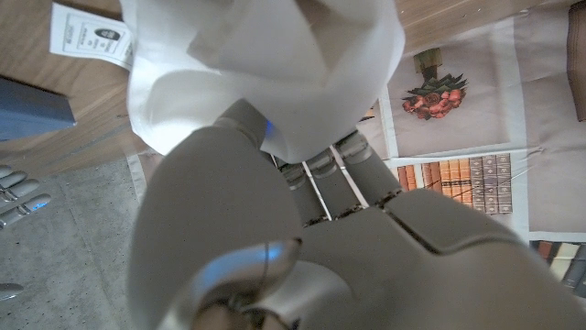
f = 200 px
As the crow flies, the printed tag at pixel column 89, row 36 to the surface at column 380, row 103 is 42.7 centimeters.
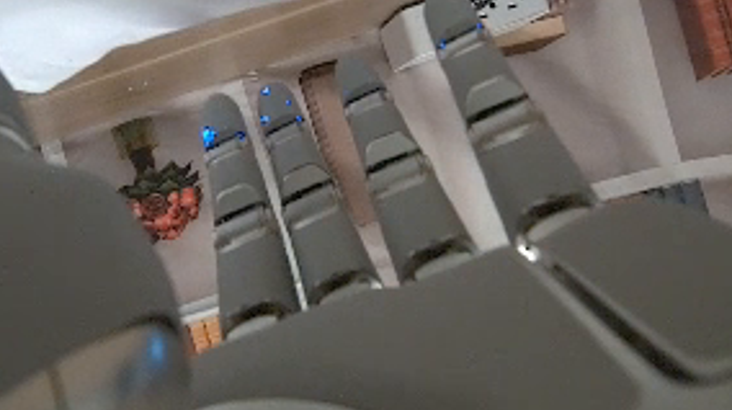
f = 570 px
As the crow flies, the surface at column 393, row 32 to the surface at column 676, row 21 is 29.4 centimeters.
